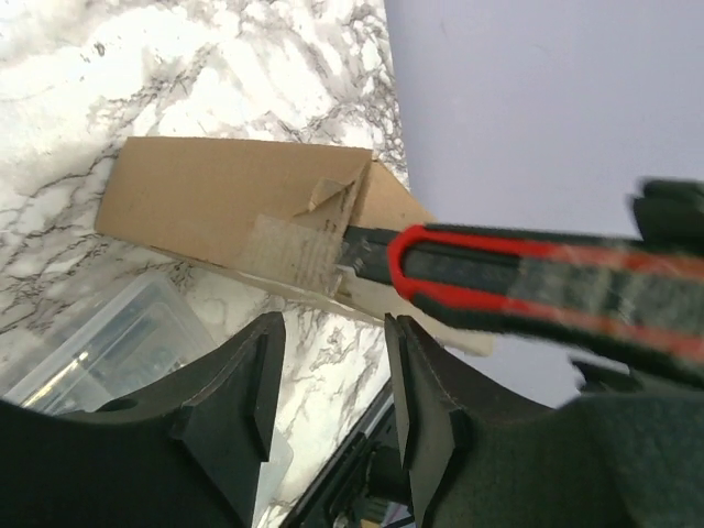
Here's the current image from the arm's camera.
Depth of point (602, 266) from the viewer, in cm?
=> 10.9
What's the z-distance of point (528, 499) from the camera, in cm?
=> 4.0
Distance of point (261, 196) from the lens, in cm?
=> 19.3
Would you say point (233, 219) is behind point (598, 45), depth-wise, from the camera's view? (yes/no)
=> no
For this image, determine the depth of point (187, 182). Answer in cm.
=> 22.4
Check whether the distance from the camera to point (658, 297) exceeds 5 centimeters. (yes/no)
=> yes
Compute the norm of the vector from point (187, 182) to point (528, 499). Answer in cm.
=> 22.1
